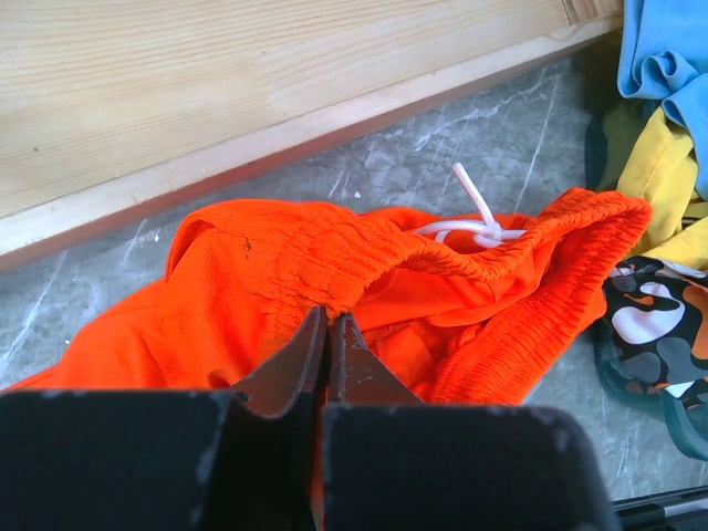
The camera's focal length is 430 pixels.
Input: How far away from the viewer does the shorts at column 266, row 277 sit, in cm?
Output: About 17.2 cm
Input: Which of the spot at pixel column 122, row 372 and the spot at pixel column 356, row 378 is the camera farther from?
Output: The spot at pixel column 122, row 372
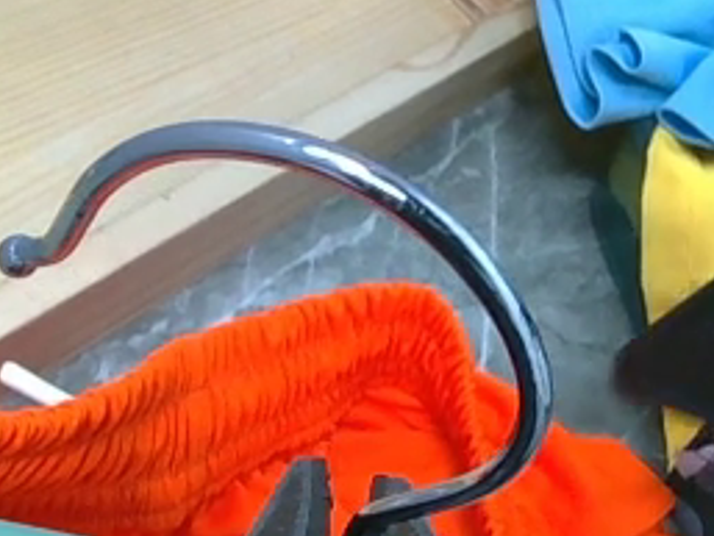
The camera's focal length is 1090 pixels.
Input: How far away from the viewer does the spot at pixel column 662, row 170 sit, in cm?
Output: About 42.5 cm
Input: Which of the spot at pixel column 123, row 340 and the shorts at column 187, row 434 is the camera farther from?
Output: The spot at pixel column 123, row 340
